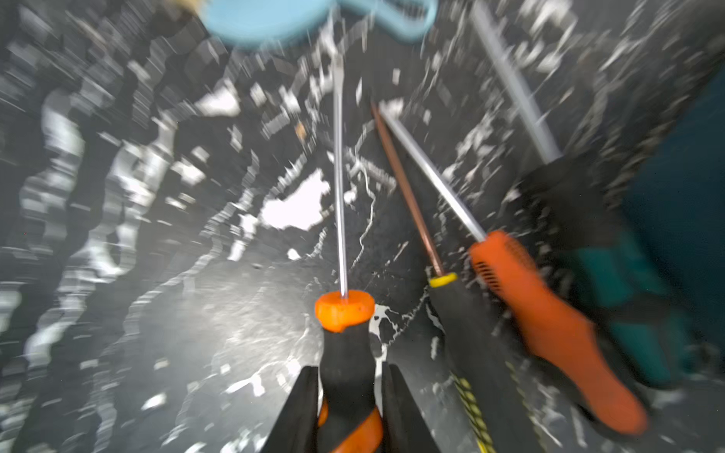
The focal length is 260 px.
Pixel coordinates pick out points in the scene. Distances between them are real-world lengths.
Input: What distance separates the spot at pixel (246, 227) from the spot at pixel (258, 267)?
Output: 0.022 m
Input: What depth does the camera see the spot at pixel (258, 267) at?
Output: 0.144 m
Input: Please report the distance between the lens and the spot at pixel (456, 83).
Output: 0.153 m
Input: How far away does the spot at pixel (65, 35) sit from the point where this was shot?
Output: 0.152 m
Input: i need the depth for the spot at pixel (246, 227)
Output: 0.145 m
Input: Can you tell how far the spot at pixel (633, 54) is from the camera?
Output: 0.156 m
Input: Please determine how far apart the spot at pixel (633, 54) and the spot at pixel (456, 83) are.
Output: 0.100 m
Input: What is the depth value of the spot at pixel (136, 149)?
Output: 0.148 m
